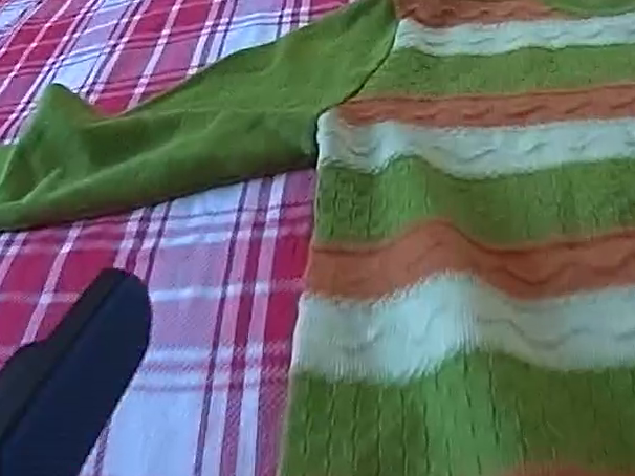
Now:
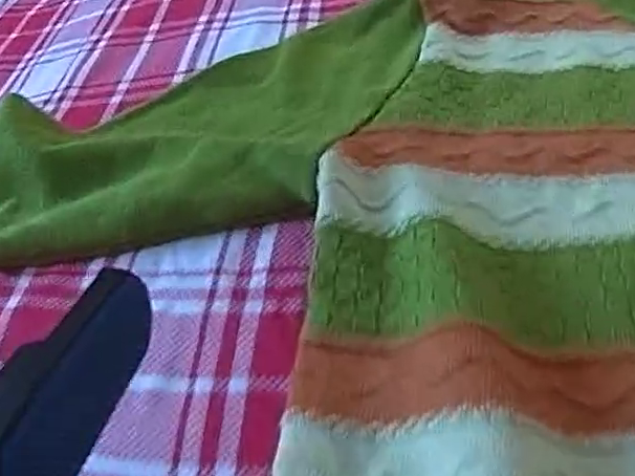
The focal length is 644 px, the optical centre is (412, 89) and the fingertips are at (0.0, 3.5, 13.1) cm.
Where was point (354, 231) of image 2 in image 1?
[348, 168]
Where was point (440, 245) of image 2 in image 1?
[414, 174]
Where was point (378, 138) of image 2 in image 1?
[363, 106]
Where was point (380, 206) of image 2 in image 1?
[367, 151]
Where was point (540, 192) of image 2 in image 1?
[491, 139]
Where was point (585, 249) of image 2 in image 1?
[525, 175]
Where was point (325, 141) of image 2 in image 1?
[321, 108]
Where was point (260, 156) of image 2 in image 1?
[270, 122]
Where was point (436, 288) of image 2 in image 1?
[412, 204]
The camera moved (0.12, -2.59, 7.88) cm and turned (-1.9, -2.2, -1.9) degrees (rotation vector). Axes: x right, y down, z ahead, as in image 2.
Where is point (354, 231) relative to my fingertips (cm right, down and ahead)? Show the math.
Same point in image 1: (348, 168)
Lens distortion: small
Without the rotation = (348, 168) rotated by (1.9, 2.2, 1.9) degrees = (371, 144)
Shift in y = 144 - 231 = -87 px
Pixels from centre = 144 - 89 = 55 px
Depth = (focal length × move down - pixels from centre × move ahead) / shift = (644 × (-2.59) - 55 × 7.88) / (-87) = (-1667.96 - 433.4) / (-87) = -2101.36 / (-87) = 24.2 cm
Right of the camera = (x - centre x) × depth / focal length = (354 - 412) × 24.2 / 644 = -2.2 cm
Down from the camera = (y - centre y) × depth / focal length = (231 - 89) × 24.2 / 644 = 5.3 cm
Offset = (right, down, depth) - fingertips = (-2.2, 5.3, 24.2) - (0.0, 3.5, 13.1) = (-2.2, 1.8, 11.1) cm
Between the fingers? no
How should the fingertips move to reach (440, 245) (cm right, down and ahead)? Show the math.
Same point in image 1: (414, 174)
Lens distortion: small
Without the rotation = (414, 174) rotated by (1.9, 2.2, 1.9) degrees = (436, 153)
Shift in y = 153 - 245 = -92 px
Pixels from centre = 153 - 89 = 64 px
Depth = (focal length × move down - pixels from centre × move ahead) / shift = (644 × (-2.59) - 64 × 7.88) / (-92) = (-1667.96 - 504.32) / (-92) = -2172.28 / (-92) = 23.6 cm
Right of the camera = (x - centre x) × depth / focal length = (440 - 412) × 23.6 / 644 = 1.0 cm
Down from the camera = (y - centre y) × depth / focal length = (245 - 89) × 23.6 / 644 = 5.7 cm
Offset = (right, down, depth) - fingertips = (1.0, 5.7, 23.6) - (0.0, 3.5, 13.1) = (1.0, 2.2, 10.5) cm
Between the fingers? no
